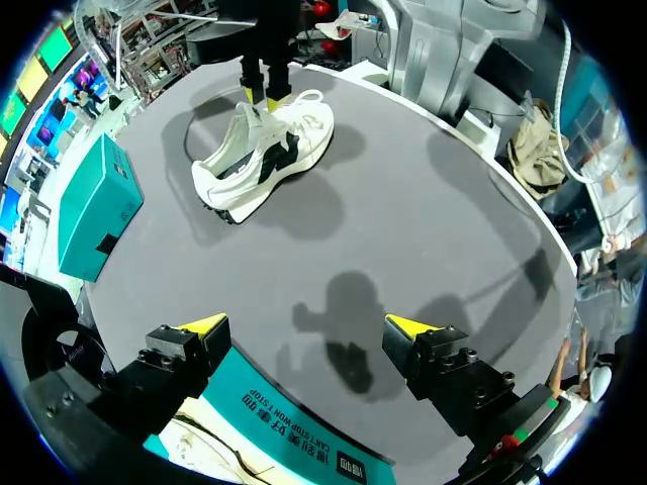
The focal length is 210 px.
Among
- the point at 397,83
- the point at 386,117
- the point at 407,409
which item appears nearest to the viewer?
the point at 407,409

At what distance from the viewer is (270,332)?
29.3cm

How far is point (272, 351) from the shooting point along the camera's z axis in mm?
284

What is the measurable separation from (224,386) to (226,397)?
0.059ft

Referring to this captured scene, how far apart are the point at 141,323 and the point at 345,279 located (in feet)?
1.381

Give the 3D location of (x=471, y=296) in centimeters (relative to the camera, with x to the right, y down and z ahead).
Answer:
(25.6, 9.1, 28.0)

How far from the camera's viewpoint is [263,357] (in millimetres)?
282

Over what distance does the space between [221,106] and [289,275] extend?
51.5 centimetres

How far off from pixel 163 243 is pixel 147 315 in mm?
156

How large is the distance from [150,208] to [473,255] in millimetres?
677

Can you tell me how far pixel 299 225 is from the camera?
34.1 centimetres

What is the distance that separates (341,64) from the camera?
145.3 cm

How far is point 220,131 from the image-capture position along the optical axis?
0.434m

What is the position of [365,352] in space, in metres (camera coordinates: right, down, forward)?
(0.070, 0.159, 0.274)

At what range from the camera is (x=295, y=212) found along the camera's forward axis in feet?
1.144

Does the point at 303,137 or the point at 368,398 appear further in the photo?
the point at 303,137

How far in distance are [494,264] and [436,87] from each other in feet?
2.119

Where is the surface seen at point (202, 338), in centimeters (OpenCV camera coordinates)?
(-4.7, 4.0, 7.2)

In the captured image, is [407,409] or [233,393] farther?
[407,409]

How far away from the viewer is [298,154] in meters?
0.339

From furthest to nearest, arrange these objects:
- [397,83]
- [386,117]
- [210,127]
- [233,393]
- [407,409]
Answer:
[397,83]
[210,127]
[386,117]
[407,409]
[233,393]

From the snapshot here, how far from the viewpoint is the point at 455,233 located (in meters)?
0.315
